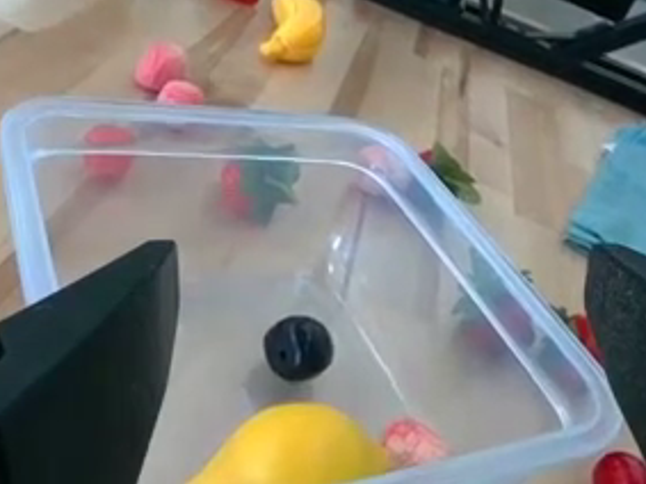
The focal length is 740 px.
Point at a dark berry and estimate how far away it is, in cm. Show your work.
Position in the image: (300, 343)
Edges: (263, 349), (332, 349)
Size in the image = 332 - 263 = 69 px
Real size ≈ 2.7 cm
Depth = focal length · real size / size in the image = 740 · 2.7 / 69 = 29.0 cm
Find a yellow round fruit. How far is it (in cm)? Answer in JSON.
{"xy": [293, 457], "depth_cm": 20.4}
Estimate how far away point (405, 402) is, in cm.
30.8
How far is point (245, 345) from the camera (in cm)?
30.8
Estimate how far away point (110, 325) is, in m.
0.079
